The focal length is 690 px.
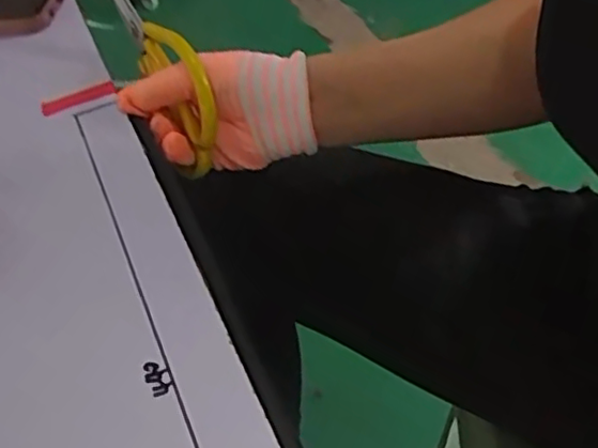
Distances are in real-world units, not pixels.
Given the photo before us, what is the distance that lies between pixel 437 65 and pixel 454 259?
13.1 centimetres

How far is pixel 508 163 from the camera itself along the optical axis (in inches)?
54.63

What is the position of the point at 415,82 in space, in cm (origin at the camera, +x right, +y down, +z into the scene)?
(7.3, -8.9, 43.5)

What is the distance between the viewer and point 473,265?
46.9cm

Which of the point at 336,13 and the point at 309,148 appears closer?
the point at 309,148

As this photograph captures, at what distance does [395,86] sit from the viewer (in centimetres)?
43.4

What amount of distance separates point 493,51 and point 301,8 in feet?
4.979

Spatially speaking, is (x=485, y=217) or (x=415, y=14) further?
(x=415, y=14)

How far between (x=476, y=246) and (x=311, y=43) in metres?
1.594

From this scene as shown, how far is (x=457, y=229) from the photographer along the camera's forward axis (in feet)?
1.574

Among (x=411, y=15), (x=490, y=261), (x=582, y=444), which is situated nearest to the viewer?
(x=582, y=444)

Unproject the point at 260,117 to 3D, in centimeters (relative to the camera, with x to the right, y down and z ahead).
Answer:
(-2.3, -6.5, 42.6)

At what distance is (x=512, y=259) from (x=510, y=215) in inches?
1.27

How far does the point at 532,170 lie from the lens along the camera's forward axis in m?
1.340

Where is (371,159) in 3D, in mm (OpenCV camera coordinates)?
(54, -48, 515)

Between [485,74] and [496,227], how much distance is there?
10.8 cm

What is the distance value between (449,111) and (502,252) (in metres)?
0.107

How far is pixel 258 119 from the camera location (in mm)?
427

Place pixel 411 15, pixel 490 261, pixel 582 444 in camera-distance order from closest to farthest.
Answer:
1. pixel 582 444
2. pixel 490 261
3. pixel 411 15

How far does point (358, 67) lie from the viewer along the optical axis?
43.6 cm

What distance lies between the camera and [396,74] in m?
0.436

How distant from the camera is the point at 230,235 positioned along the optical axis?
449 mm

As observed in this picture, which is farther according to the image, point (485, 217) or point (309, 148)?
point (485, 217)
